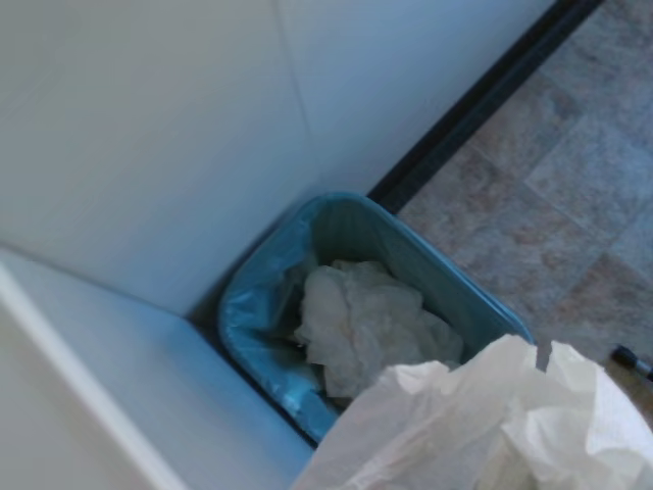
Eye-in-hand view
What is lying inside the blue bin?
Crumpled white, tissue-like material
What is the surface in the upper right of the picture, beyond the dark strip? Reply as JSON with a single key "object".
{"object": "tiled floor"}
Depth reading at the tiled floor at <582, 173>?
1.151 meters
For my depth test, please say which of pixel <594, 295> and pixel <300, 181> is the farther object.
pixel <594, 295>
Any idea how far the tiled floor at <582, 173> is from pixel <448, 304>?
0.475 meters
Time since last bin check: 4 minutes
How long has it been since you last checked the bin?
It has been 4 minutes since the last bin check.
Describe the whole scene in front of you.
You are looking down at a blue bin tucked into a corner beside pale panels, with crumpled white material inside it. More crumpled white, paper-like material is close to you at the bottom of the view. To the right is a floor with a brown and grey tile pattern, edged by a dark strip along the bottom of the panel.
